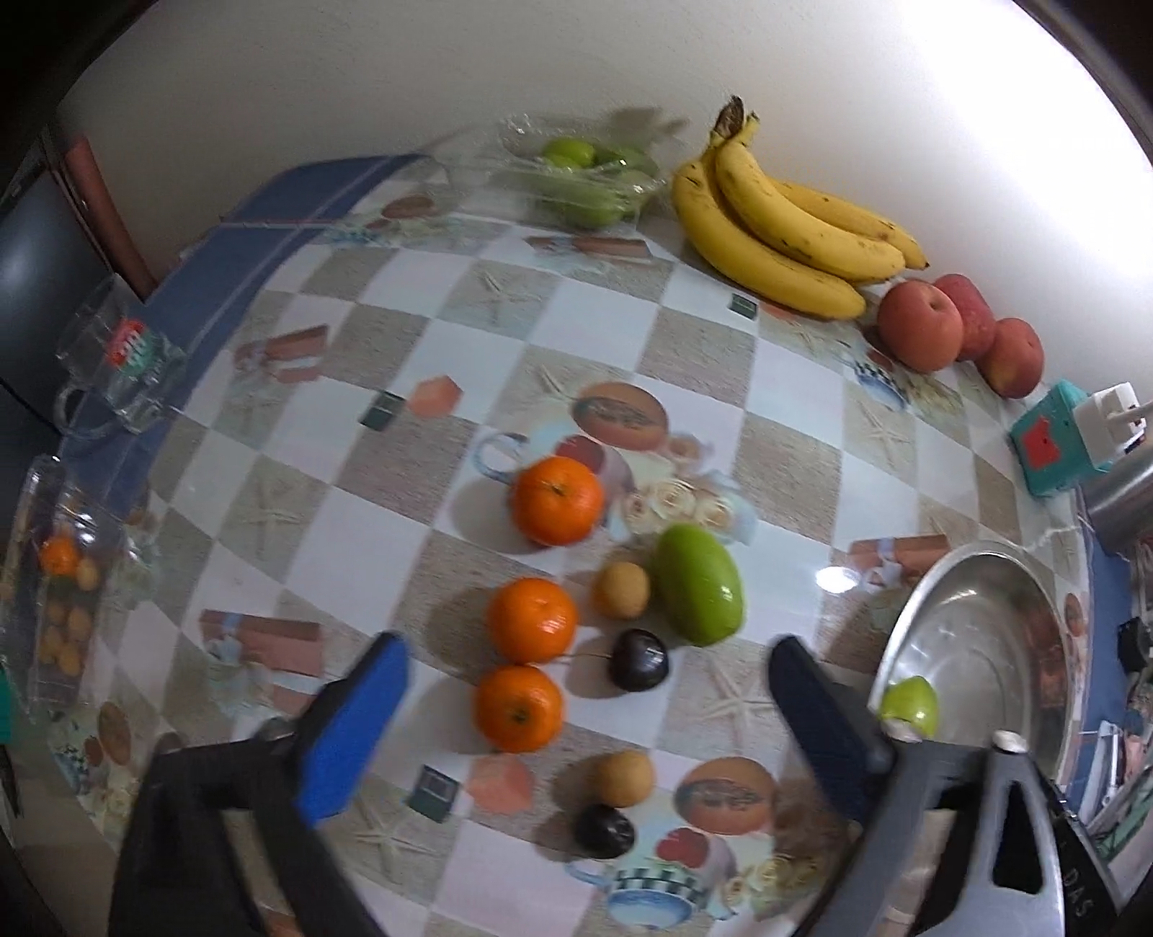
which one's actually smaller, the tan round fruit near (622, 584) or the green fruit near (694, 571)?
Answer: tan round fruit
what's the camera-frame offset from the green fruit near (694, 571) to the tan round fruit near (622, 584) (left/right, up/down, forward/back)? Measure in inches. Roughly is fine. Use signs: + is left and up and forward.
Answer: [1, 0, 0]
